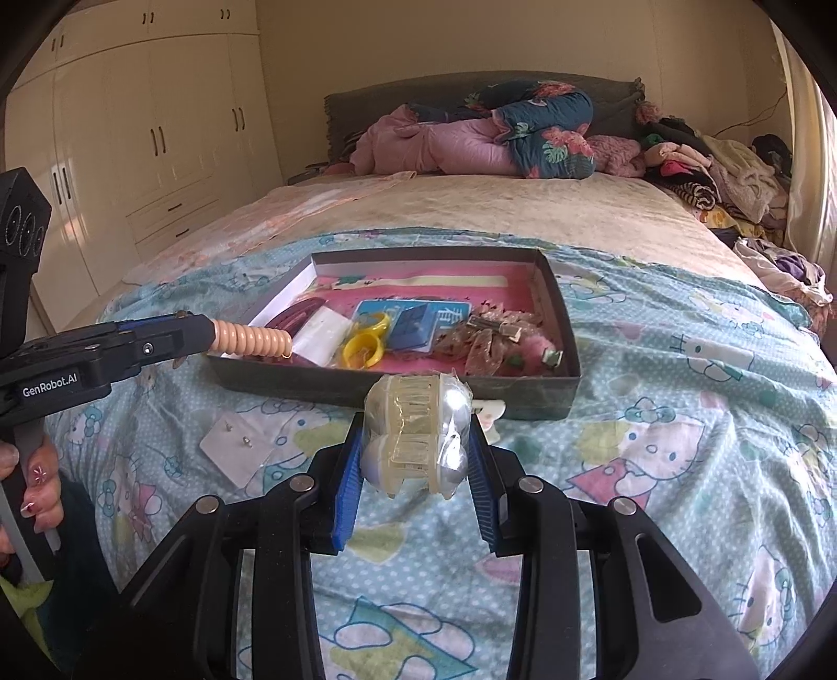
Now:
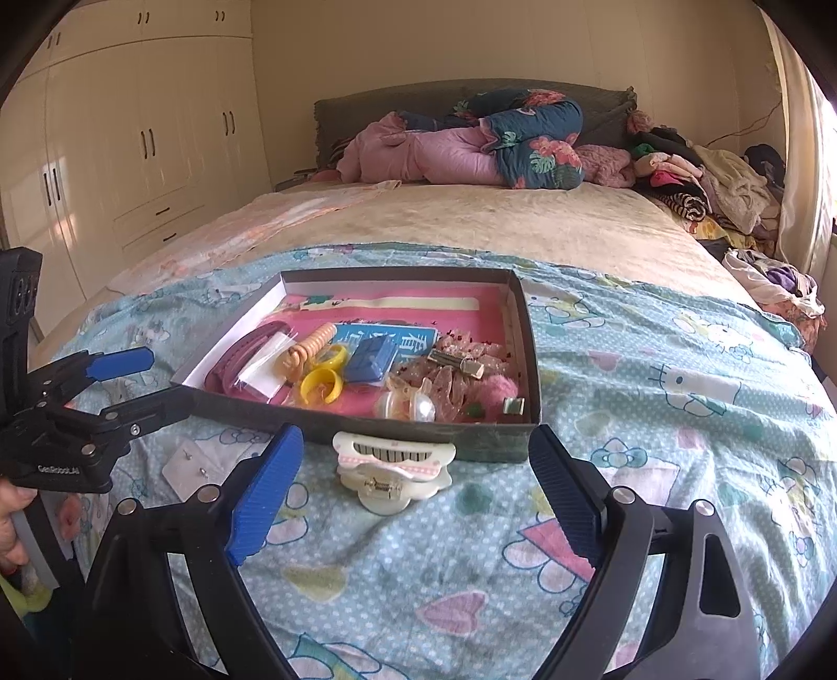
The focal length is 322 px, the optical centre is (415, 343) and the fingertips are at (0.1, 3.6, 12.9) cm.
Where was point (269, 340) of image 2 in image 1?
[311, 314]
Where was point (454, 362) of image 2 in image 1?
[493, 326]
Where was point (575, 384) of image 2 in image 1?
[606, 349]
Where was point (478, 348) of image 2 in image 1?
[514, 315]
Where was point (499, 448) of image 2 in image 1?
[544, 402]
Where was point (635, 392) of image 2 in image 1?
[660, 356]
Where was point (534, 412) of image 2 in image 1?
[572, 367]
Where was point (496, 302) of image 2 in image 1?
[524, 278]
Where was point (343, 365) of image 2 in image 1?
[387, 332]
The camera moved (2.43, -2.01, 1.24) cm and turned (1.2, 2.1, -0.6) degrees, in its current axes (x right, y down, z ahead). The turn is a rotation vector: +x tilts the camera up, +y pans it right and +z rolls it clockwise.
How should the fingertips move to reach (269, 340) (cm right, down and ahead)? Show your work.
Same point in image 1: (311, 314)
Lens distortion: too large to triangulate
Estimated depth ≈ 29.1 cm
Right of the camera ≈ -14.3 cm
Down from the camera ≈ -0.3 cm
Offset = (right, down, depth) - fingertips = (-14.3, -0.3, 29.1) - (0.1, 3.6, 12.9) = (-14.4, -3.9, 16.2) cm
Is that point where the fingertips would close? no
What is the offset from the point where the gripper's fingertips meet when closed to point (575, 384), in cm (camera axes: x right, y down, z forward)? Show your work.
Same point in image 1: (606, 349)
Lens distortion: too large to triangulate
Estimated depth ≈ 22.0 cm
Right of the camera ≈ 12.1 cm
Down from the camera ≈ 3.1 cm
Offset = (right, down, depth) - fingertips = (12.1, 3.1, 22.0) - (0.1, 3.6, 12.9) = (12.0, -0.5, 9.1) cm
Is that point where the fingertips would close? no
